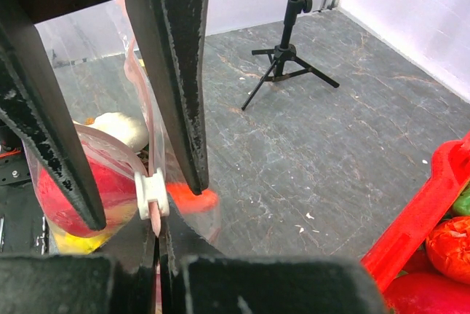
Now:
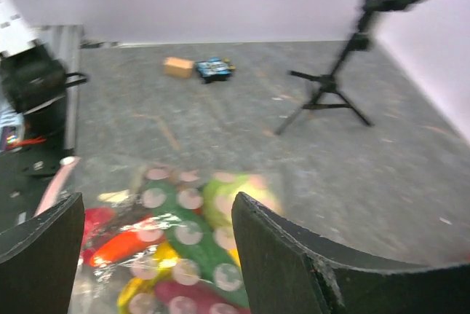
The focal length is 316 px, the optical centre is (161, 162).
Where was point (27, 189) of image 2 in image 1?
[5, 197]
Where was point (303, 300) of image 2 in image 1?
on the gripper
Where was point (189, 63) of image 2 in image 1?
hidden
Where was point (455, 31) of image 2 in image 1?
out of view
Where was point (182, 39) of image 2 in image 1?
hidden
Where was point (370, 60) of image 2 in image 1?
[333, 28]
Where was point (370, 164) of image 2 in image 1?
[340, 121]
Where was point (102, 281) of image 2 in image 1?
hidden
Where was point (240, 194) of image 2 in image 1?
moved
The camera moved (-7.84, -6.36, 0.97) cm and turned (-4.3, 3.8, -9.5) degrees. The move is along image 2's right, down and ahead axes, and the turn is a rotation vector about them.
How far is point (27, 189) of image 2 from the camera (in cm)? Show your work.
Same point in image 1: (5, 197)
Lens distortion: small
With the camera's turn undone = (5, 197) rotated by (4.3, -3.8, 9.5) degrees = (-23, 145)
Shift in x = -23 - 27 = -50 px
Pixels from centre = -23 - 161 = -184 px
Depth = (focal length · move right - pixels from centre · move ahead) / shift = (316 · (-7.84) - (-184) · 0.97) / (-50) = (-2477.44 - (-178.48)) / (-50) = -2298.96 / (-50) = 46.0 cm
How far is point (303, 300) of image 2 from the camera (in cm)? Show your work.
Same point in image 1: it moves with the camera, so can't triangulate
Estimated depth ≈ 7.5 cm
